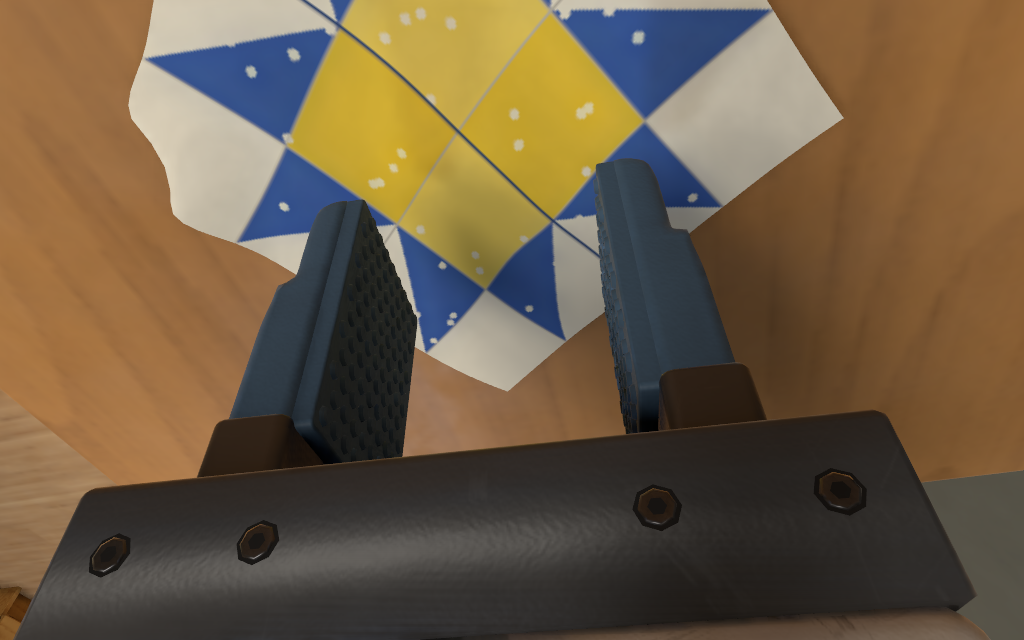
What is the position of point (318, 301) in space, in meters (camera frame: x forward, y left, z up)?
(0.100, 0.032, 0.003)

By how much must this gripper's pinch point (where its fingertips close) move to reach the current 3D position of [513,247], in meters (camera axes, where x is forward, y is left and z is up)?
(0.032, -0.004, 0.005)

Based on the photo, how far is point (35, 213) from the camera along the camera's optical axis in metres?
0.159

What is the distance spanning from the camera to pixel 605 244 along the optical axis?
0.102 m

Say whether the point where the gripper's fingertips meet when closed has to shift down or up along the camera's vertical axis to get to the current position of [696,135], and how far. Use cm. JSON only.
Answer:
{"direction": "up", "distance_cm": 2.8}

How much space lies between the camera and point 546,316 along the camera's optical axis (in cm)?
17.8

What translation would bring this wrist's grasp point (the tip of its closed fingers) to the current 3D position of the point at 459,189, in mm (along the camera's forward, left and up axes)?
(18, 9, 17)

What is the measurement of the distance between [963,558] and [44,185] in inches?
27.01

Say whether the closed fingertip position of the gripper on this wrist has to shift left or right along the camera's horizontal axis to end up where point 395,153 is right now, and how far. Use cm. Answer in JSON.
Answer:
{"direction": "left", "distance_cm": 2.4}

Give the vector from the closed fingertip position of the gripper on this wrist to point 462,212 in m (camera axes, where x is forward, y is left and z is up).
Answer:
(0.024, 0.009, 0.013)

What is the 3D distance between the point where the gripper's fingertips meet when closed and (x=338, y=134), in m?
0.049

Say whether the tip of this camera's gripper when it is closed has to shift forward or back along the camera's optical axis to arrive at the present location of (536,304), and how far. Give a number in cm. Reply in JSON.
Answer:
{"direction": "forward", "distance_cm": 4.5}

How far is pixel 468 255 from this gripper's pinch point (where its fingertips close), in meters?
0.036

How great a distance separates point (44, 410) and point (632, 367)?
224 mm

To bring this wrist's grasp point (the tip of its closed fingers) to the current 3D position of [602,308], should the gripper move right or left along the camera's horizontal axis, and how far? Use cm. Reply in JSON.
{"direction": "right", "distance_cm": 2.9}

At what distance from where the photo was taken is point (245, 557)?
0.213 ft

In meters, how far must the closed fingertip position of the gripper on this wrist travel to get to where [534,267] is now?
0.037

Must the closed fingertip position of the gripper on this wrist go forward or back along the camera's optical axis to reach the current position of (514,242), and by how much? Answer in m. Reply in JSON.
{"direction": "forward", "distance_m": 0.030}

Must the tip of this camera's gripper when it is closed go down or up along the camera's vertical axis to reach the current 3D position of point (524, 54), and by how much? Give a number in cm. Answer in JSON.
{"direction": "up", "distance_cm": 4.2}

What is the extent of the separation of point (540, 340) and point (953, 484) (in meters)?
0.593
